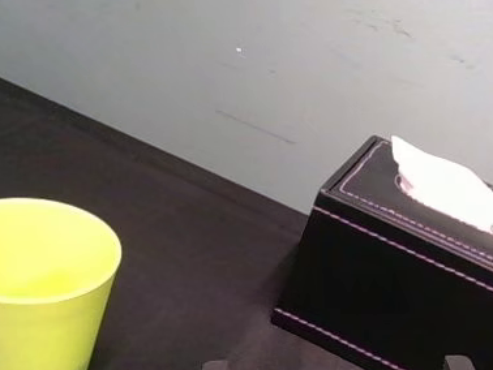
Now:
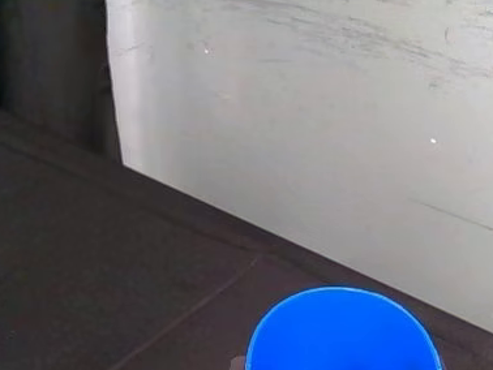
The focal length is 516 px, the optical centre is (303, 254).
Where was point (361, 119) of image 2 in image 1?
[168, 21]
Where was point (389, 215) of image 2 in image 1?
[195, 127]
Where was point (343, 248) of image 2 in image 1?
hidden
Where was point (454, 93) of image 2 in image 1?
[259, 0]
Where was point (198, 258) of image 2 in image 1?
out of view
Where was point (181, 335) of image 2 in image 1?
out of view
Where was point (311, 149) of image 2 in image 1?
[114, 52]
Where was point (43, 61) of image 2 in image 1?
out of view
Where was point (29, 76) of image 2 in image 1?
out of view
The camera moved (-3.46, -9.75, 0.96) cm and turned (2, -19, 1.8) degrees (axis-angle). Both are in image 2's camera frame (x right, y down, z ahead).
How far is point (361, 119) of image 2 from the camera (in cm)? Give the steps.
Match in image 1: (168, 21)
Lens distortion: small
With the camera's turn undone = (168, 21) rotated by (-2, 19, -1.8) degrees = (336, 51)
Shift in y = 51 - 119 = -68 px
Pixels from centre = 51 - 254 = -203 px
Depth = (focal length · move down - pixels from centre · move ahead) / shift = (516 · (-9.75) - (-203) · 0.96) / (-68) = (-5031 - (-194.88)) / (-68) = -4836.12 / (-68) = 71.1 cm
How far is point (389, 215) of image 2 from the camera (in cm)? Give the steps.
Match in image 1: (195, 127)
Lens distortion: small
With the camera's turn undone = (195, 127) rotated by (-2, 19, -1.8) degrees = (365, 148)
Shift in y = 148 - 215 = -67 px
Pixels from centre = 148 - 254 = -106 px
Depth = (focal length · move down - pixels from centre · move ahead) / shift = (516 · (-9.75) - (-106) · 0.96) / (-67) = (-5031 - (-101.76)) / (-67) = -4929.24 / (-67) = 73.6 cm
